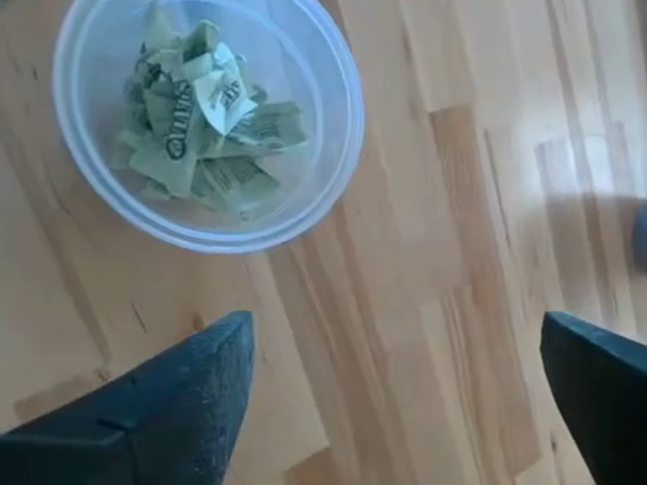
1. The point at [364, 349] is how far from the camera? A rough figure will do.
Around 30 centimeters.
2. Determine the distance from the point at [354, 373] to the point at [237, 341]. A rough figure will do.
My estimate is 21 centimeters.
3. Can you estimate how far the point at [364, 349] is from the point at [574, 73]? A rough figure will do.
I get 28 centimeters.
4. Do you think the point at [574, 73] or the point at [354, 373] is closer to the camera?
The point at [354, 373] is in front.
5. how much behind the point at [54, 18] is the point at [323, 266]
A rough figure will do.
My estimate is 6 centimeters.
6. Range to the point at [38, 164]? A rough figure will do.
I'd say 22 centimeters.
